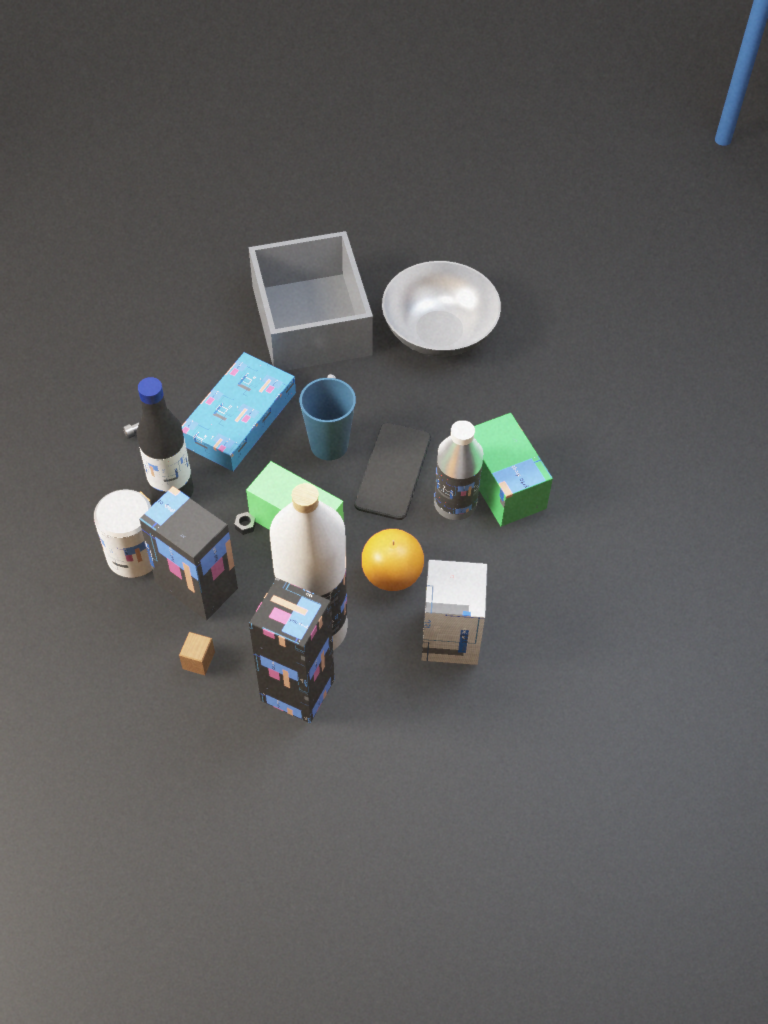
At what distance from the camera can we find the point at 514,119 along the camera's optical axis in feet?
7.53

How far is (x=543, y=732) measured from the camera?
1668 millimetres

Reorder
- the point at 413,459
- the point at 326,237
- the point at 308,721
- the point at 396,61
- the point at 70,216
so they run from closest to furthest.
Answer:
the point at 308,721 < the point at 413,459 < the point at 326,237 < the point at 70,216 < the point at 396,61

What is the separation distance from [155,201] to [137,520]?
0.70 meters

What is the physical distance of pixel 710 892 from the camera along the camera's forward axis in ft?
5.11

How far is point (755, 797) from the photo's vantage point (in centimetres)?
162.4

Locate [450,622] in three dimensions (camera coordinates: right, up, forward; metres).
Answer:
(0.082, -0.136, 1.628)

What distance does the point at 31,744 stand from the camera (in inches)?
64.99

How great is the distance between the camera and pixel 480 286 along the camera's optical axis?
2.02 meters

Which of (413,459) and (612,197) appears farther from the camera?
(612,197)

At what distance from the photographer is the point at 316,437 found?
1844mm

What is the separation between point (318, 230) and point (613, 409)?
0.57 m

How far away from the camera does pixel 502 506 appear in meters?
1.80

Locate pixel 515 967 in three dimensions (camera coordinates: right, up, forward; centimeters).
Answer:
(15.0, -51.9, 150.9)

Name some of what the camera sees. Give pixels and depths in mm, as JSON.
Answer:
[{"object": "block", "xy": [197, 653], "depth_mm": 1677}, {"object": "bottle", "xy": [458, 473], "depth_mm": 1746}]

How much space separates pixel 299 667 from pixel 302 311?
0.70m

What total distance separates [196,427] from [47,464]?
0.22 metres

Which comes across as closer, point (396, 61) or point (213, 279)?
point (213, 279)
